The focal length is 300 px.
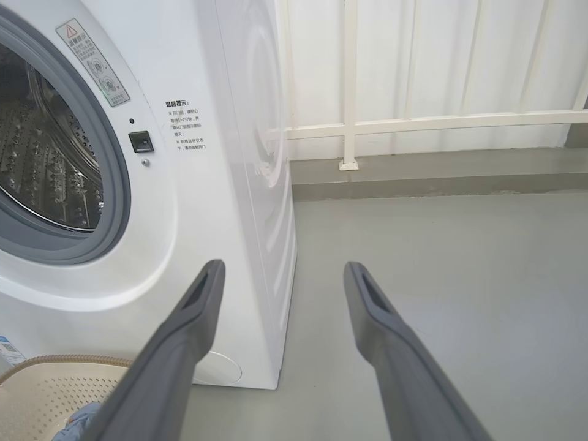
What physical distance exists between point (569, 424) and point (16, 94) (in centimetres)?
104.2

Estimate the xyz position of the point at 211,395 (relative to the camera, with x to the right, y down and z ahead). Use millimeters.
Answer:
(-145, 308, 518)

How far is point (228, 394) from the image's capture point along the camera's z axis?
520 mm

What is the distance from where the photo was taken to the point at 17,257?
41.1 centimetres

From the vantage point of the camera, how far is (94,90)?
0.274 metres

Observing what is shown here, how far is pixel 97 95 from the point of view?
277mm

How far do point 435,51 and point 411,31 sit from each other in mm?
98

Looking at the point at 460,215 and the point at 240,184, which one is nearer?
the point at 240,184

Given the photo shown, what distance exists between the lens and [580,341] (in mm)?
551

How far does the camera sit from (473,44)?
0.926m

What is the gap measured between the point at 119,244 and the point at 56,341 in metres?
0.277

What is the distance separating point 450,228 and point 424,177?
0.213 m

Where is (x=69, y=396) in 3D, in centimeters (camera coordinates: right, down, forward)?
(-38.9, 30.6, 48.6)

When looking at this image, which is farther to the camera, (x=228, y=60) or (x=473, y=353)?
(x=473, y=353)

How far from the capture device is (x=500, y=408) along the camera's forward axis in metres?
0.469

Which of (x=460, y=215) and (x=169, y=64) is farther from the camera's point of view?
(x=460, y=215)

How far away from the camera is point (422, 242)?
2.783 feet
